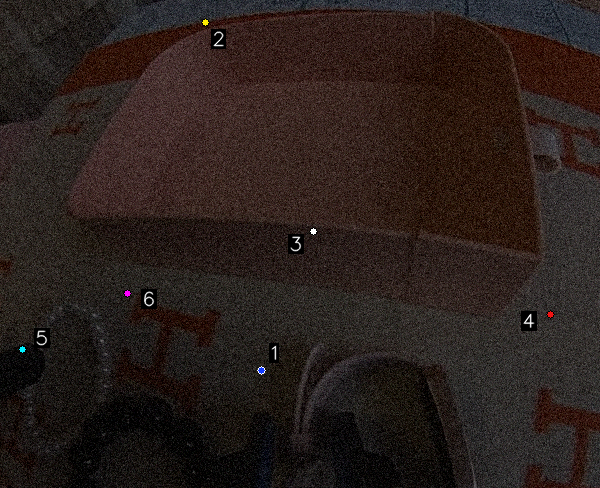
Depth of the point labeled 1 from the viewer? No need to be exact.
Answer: 137 millimetres.
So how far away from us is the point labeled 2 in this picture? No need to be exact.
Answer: The camera is 295 millimetres from the point labeled 2.
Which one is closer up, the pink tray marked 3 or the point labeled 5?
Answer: The pink tray marked 3 is in front.
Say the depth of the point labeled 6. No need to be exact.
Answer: 169 millimetres.
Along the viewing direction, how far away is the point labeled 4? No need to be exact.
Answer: 123 millimetres or so.
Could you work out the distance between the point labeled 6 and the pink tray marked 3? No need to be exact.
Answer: Roughly 109 millimetres in a straight line.
